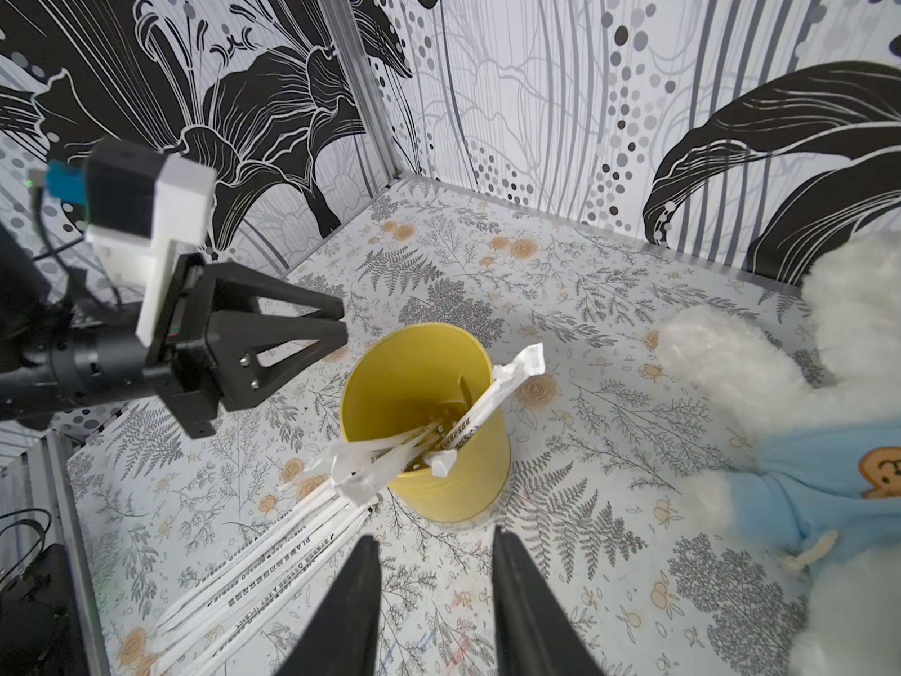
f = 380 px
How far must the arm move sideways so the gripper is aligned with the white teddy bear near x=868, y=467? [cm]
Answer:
I need to move sideways to line up with the white teddy bear near x=868, y=467, and the move is 26.3cm to the right.
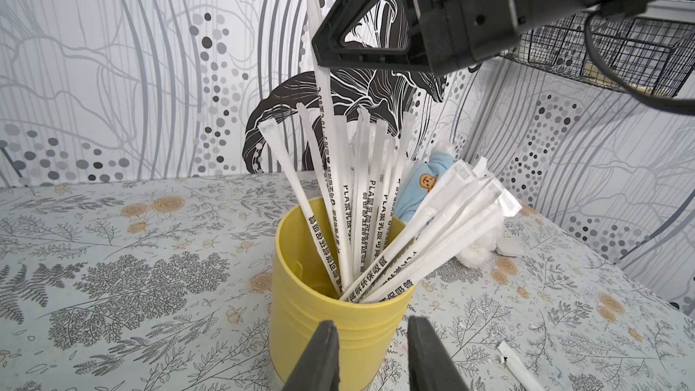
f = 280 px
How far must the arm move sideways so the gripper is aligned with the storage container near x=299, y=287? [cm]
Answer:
I need to move sideways to line up with the storage container near x=299, y=287, and the move is 4.4cm to the left.
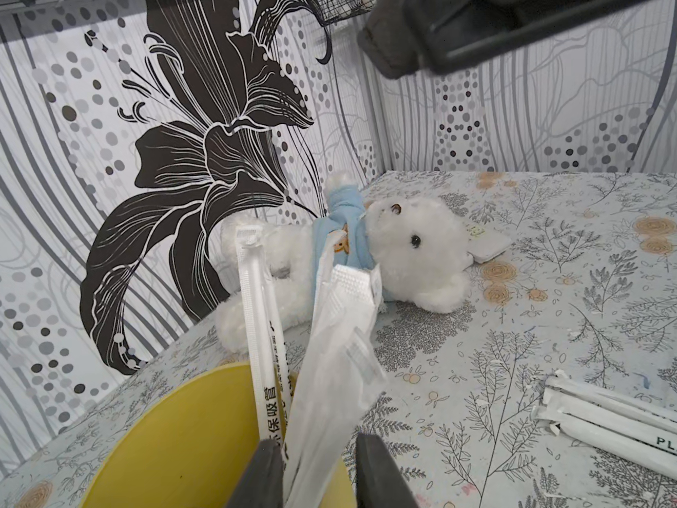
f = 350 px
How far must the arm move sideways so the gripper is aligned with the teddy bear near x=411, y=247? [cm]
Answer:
I need to move sideways to line up with the teddy bear near x=411, y=247, and the move is 10.4cm to the right.
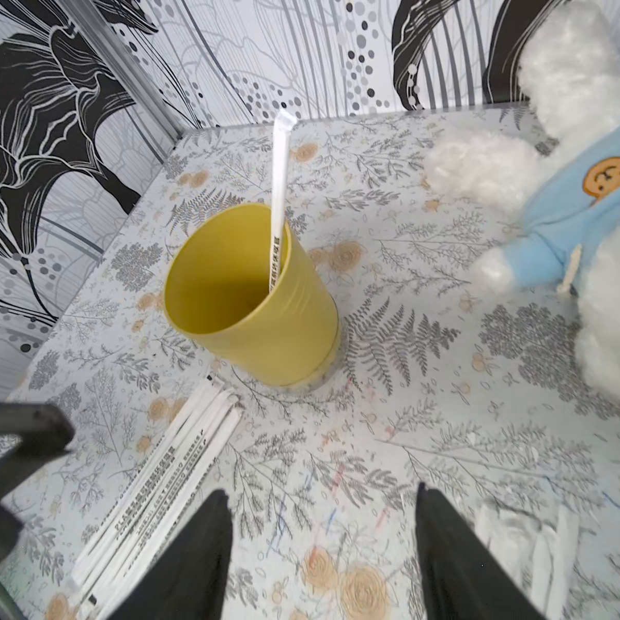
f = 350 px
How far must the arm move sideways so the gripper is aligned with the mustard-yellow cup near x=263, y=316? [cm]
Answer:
I need to move sideways to line up with the mustard-yellow cup near x=263, y=316, and the move is 4.4cm to the left.
